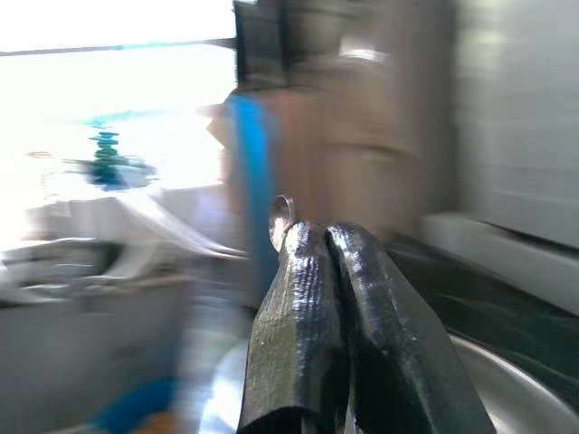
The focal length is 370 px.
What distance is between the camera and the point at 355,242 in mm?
80

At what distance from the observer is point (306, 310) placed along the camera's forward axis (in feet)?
0.199

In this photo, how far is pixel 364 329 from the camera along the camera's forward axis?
6.1 centimetres

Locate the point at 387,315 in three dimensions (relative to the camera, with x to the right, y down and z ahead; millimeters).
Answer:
(16, 17, 61)

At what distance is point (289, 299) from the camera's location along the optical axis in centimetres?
6.3

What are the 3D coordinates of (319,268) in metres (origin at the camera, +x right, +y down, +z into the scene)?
(0.006, 0.011, 0.071)

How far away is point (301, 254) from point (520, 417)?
215mm

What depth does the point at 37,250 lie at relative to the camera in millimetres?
538

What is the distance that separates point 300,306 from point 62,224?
0.618 metres

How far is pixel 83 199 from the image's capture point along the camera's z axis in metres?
0.563

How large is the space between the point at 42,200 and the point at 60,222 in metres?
0.043

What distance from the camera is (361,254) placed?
0.075 metres

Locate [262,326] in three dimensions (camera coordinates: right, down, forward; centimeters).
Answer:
(-0.5, 1.9, 6.2)

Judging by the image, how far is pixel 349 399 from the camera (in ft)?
0.200

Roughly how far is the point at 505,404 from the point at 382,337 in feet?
0.712

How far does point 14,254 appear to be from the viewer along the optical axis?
0.518m
